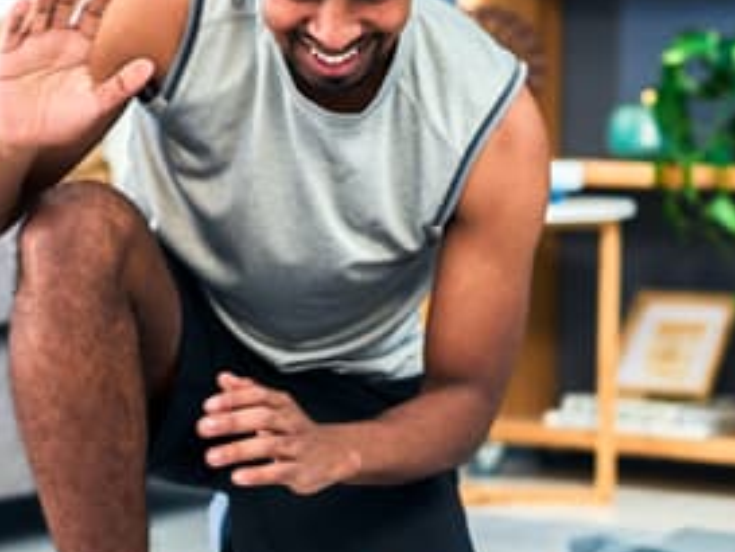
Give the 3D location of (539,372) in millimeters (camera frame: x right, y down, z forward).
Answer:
(303, 171, 4823)

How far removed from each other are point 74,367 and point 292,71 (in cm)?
30

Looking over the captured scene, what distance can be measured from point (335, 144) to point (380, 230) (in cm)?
9

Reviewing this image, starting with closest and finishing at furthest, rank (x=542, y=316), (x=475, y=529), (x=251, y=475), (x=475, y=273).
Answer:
(x=251, y=475) → (x=475, y=273) → (x=475, y=529) → (x=542, y=316)

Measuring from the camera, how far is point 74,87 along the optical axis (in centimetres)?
206

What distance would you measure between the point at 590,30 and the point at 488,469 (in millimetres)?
820

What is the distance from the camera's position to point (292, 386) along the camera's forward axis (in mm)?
2449

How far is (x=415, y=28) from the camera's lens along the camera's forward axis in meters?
2.32

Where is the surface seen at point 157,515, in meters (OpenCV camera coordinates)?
(-0.31, 0.36, 4.06)

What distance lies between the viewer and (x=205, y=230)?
236cm

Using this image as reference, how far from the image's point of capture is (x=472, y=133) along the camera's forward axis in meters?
2.28

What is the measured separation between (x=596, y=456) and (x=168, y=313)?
7.68ft

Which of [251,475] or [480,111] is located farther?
[480,111]

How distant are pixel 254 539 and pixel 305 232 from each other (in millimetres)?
308

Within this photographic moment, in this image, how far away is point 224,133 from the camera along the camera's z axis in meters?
2.28

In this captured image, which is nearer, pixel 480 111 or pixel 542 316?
pixel 480 111

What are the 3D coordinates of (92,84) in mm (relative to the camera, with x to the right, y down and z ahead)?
(-209, -146, 2082)

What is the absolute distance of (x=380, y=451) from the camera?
219cm

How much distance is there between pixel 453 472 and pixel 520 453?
7.85ft

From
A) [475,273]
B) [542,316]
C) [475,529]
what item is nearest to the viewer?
[475,273]

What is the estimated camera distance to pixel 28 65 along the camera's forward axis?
2057 millimetres

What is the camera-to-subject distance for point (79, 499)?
7.34 ft

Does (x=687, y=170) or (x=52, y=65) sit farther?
(x=687, y=170)
